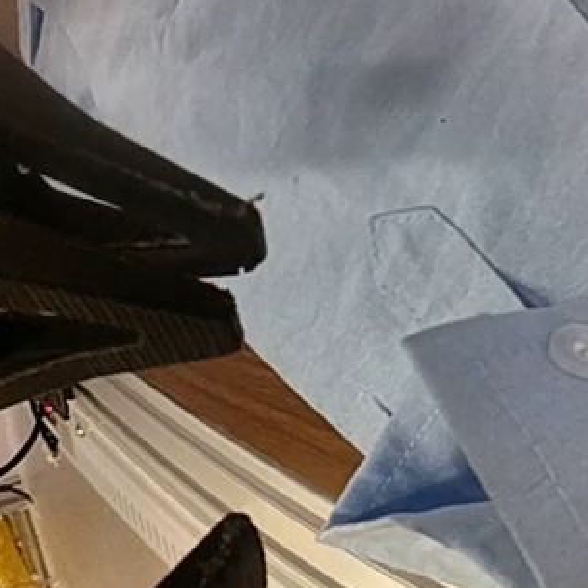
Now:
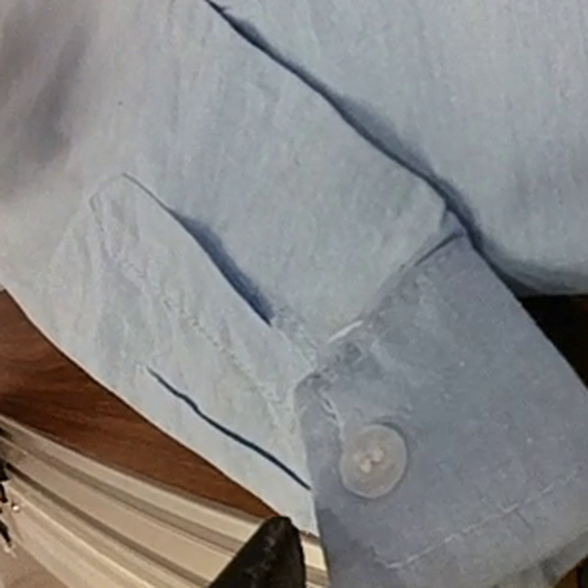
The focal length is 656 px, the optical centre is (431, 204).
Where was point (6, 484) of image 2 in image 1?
[73, 404]
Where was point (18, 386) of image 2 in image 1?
hidden
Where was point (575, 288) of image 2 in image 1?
out of view
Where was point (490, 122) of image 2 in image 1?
out of view
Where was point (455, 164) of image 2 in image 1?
out of view
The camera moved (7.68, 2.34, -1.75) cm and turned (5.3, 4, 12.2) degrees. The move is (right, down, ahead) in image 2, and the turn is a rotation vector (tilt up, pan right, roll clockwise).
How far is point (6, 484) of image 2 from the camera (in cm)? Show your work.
In image 1: (73, 404)
Lens distortion: too large to triangulate
Depth ~ 39.8 cm
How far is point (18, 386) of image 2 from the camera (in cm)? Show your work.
In image 1: hidden, so can't triangulate
Depth ~ 32.4 cm
